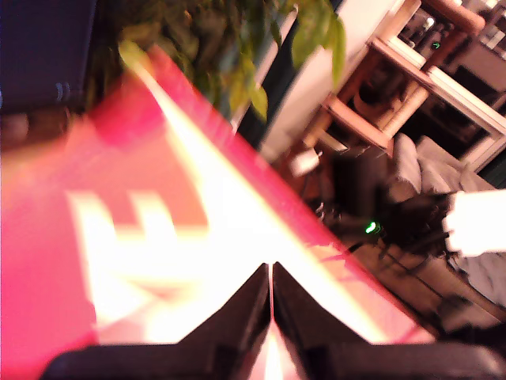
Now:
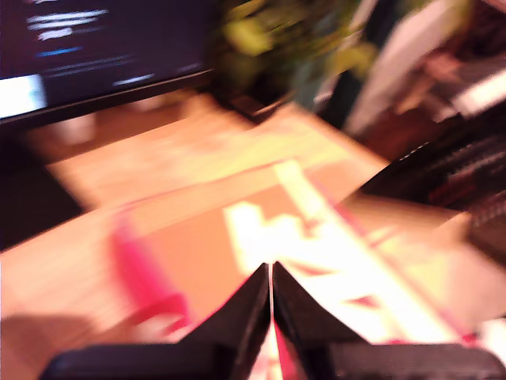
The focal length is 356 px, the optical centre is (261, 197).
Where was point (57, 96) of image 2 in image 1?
out of view
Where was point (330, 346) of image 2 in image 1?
on the gripper
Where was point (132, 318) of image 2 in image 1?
out of view
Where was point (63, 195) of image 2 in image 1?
out of view
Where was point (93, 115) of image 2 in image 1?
out of view
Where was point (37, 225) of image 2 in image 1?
out of view
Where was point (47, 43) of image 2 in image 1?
out of view
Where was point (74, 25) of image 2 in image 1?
out of view
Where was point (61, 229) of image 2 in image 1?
out of view
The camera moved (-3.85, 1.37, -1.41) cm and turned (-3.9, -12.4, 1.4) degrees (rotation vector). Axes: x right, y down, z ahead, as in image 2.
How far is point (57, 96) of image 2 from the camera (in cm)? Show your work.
Same point in image 1: out of view, so can't triangulate
Estimated depth ≈ 33.3 cm
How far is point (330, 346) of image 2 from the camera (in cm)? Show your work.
Same point in image 1: it moves with the camera, so can't triangulate
Estimated depth ≈ 5.8 cm
